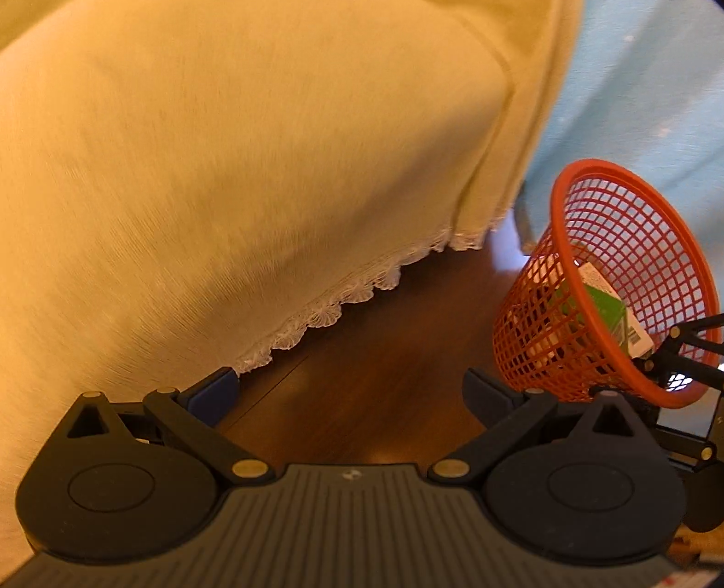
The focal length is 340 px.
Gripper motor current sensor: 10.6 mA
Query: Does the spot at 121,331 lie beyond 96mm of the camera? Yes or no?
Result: yes
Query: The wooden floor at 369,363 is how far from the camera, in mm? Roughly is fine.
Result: 551mm
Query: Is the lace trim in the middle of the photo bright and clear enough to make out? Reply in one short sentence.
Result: Yes, its scalloped edge is clear enough to make out.
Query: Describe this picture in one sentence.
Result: A black gripper is over a dark wooden floor, with a lace-edged yellowish cloth on the left and a tilted mesh basket holding a few items on the right.
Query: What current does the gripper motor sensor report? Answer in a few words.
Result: 10.6 mA
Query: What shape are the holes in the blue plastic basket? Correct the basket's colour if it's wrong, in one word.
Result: Red
